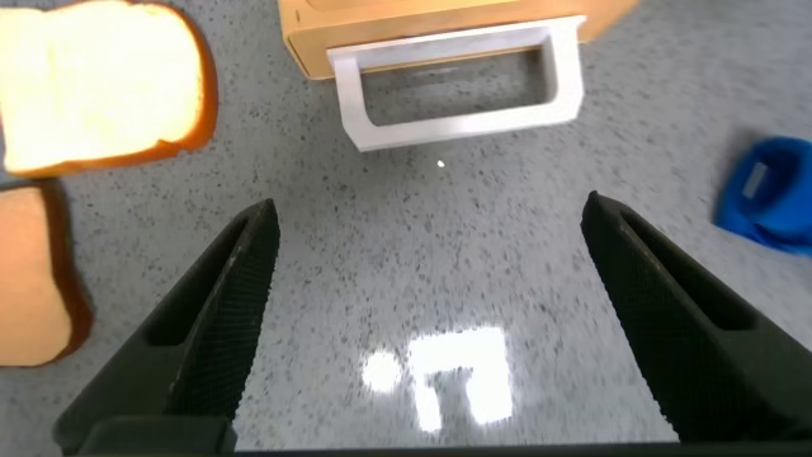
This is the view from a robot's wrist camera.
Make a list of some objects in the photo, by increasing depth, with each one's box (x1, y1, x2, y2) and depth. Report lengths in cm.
1. wooden box with handle: [279, 0, 637, 151], 22.0 cm
2. bread slice: [0, 182, 91, 367], 25.8 cm
3. bread slice: [0, 0, 217, 178], 26.0 cm
4. blue cloth: [716, 137, 812, 255], 26.3 cm

